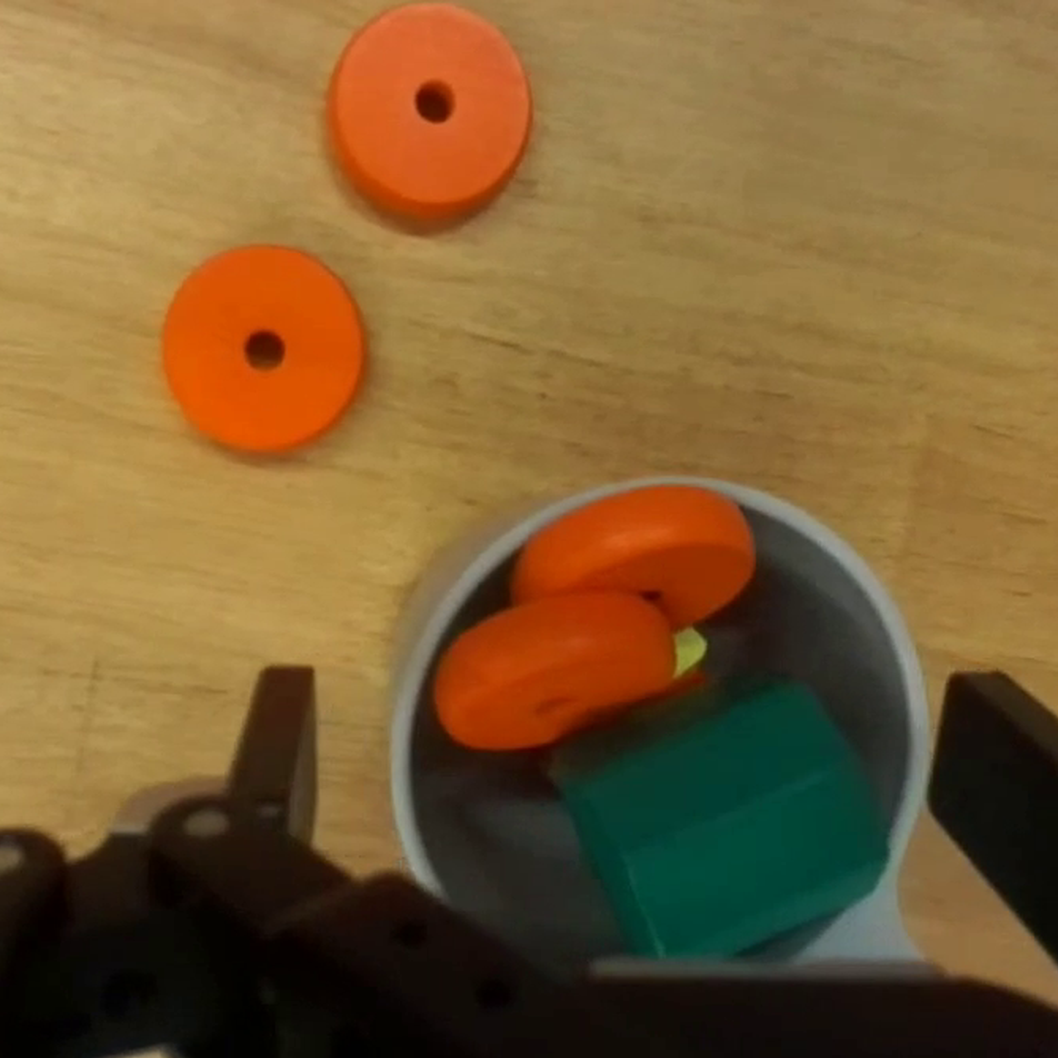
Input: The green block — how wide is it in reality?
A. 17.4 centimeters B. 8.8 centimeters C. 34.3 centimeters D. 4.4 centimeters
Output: D
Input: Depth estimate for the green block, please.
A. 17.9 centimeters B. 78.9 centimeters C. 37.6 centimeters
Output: A
